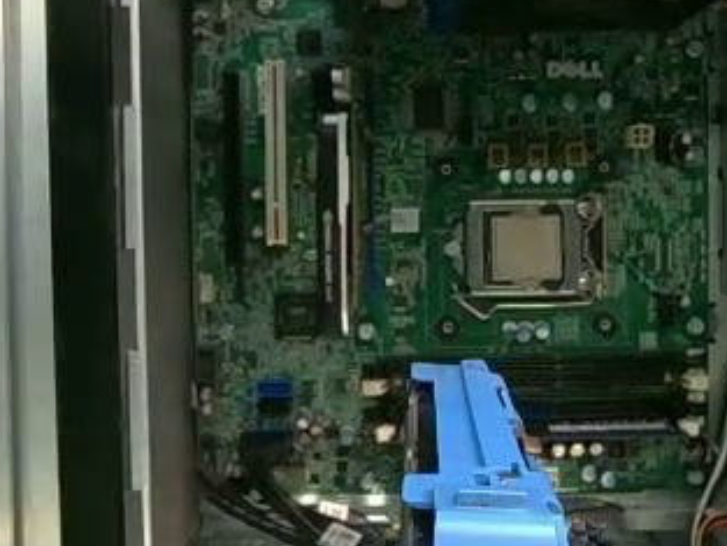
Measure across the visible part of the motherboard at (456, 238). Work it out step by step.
Real span ≈ 24.2 cm
Opposite edges: (198, 238), (709, 238)
Apparent span = 709 - 198 = 511 px
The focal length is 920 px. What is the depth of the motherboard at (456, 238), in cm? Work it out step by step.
Depth = focal length * real span / apparent span = 920 * 24.2 / 511 = 43.6 cm
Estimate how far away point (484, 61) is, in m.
0.434
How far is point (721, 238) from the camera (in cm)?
44.3
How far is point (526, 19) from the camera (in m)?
0.355
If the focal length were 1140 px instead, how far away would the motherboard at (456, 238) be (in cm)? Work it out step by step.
Depth = focal length * real span / apparent span = 1140 * 24.2 / 511 = 54.0 cm
